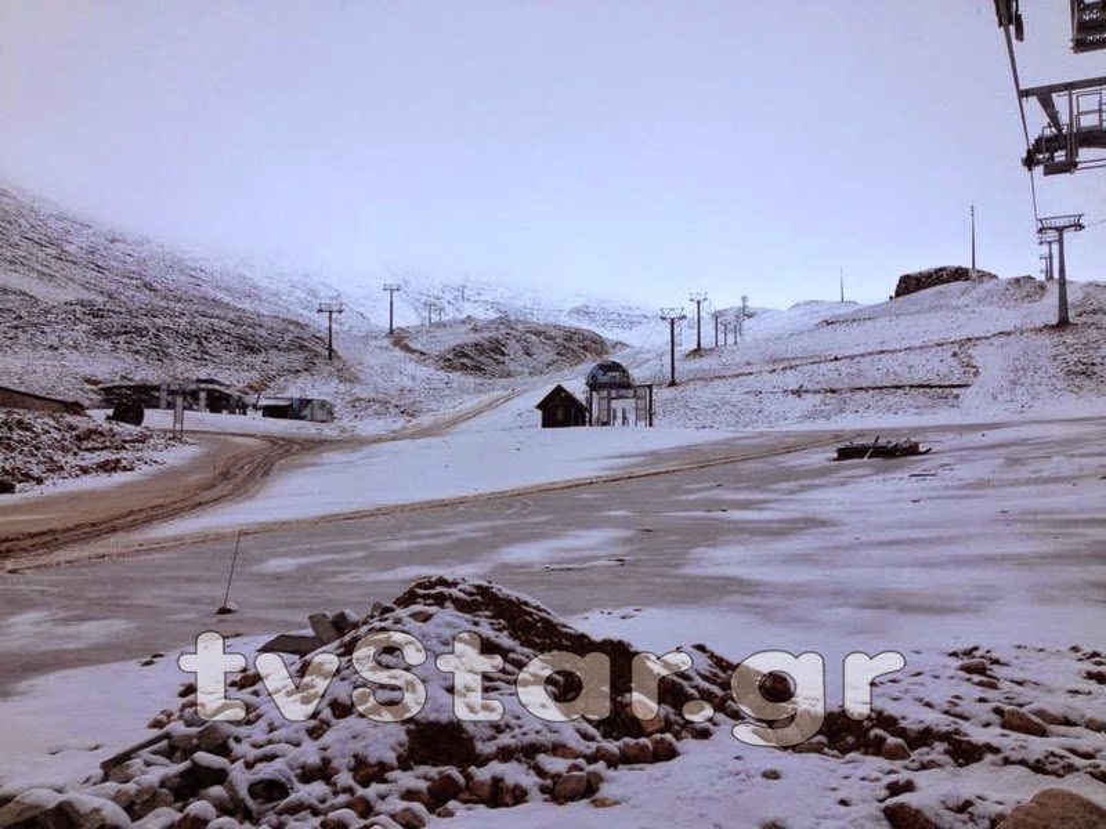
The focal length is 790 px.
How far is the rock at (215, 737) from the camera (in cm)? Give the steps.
Edges: (195, 736), (233, 736)
Real span ≈ 17.7 cm
Span in the image = 233 − 195 = 38 px
Depth = focal length × real span / span in the image = 790 × 17.7 / 38 = 368.0 cm
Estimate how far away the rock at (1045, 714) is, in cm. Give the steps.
Edges: (1027, 706), (1069, 724)
Real span ≈ 22.0 cm
Span in the image = √((1069 − 1027)² + (724 − 706)²) = 46 px
Depth = focal length × real span / span in the image = 790 × 22.0 / 46 = 377.8 cm
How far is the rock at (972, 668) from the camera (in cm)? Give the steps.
Edges: (958, 666), (991, 668)
Real span ≈ 19.7 cm
Span in the image = √((991 − 958)² + (668 − 666)²) = 33 px
Depth = focal length × real span / span in the image = 790 × 19.7 / 33 = 471.6 cm
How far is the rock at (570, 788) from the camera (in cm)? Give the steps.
Edges: (554, 786), (587, 786)
Real span ≈ 14.8 cm
Span in the image = 587 − 554 = 33 px
Depth = focal length × real span / span in the image = 790 × 14.8 / 33 = 354.3 cm
